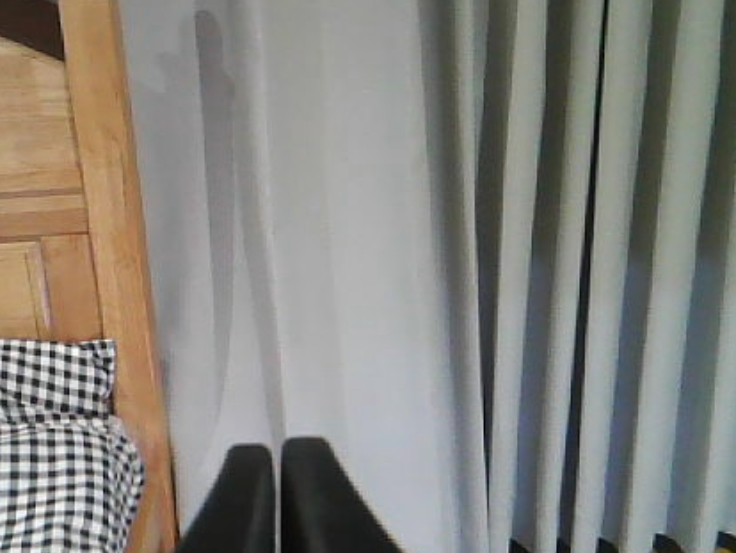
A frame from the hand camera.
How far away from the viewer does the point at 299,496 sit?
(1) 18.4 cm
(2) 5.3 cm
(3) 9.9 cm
(3) 9.9 cm
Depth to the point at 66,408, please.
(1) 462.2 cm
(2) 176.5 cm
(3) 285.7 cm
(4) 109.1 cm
(4) 109.1 cm
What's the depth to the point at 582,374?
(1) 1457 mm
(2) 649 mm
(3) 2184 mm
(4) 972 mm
(1) 1457 mm
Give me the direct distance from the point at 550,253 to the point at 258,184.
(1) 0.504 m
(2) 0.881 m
(1) 0.504 m
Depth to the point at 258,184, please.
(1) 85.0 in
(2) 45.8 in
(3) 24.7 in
(2) 45.8 in
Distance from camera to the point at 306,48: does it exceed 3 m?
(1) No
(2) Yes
(1) No
